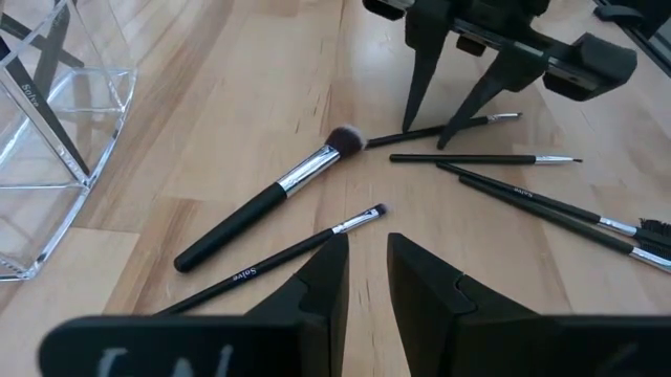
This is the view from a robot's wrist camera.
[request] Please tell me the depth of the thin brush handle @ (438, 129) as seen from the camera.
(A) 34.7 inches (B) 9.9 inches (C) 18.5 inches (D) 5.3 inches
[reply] B
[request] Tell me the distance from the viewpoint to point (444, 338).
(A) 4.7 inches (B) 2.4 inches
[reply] B
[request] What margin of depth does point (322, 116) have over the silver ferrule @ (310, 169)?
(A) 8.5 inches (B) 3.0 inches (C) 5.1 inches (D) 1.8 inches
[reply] D
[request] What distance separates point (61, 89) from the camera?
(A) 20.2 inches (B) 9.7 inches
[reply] B
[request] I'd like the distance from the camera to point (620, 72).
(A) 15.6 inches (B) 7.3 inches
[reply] B
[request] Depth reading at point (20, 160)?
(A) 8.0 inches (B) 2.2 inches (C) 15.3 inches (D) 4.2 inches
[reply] A
